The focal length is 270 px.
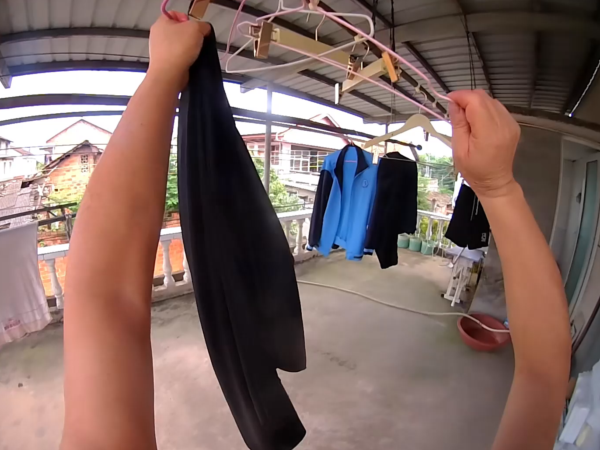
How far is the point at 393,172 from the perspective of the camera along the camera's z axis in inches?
81.17

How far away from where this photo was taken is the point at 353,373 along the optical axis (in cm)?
193.4

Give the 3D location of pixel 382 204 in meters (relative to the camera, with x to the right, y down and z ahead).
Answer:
(0.615, -0.148, 1.932)

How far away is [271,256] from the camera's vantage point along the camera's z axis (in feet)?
0.951

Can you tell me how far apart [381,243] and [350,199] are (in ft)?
1.398

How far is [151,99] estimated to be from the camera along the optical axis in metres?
0.195

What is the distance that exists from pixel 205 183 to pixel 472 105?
0.273 metres

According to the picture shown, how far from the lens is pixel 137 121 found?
187 mm

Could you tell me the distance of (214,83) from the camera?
0.257 m

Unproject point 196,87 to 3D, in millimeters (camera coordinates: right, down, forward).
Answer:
(-110, -152, 252)

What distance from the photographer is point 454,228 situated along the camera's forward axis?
213.2 centimetres

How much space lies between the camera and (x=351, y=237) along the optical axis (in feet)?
6.126

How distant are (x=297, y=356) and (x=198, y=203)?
0.236 m

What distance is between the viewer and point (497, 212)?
22.6cm

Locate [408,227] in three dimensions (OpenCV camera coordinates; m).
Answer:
(0.900, 0.018, 2.109)
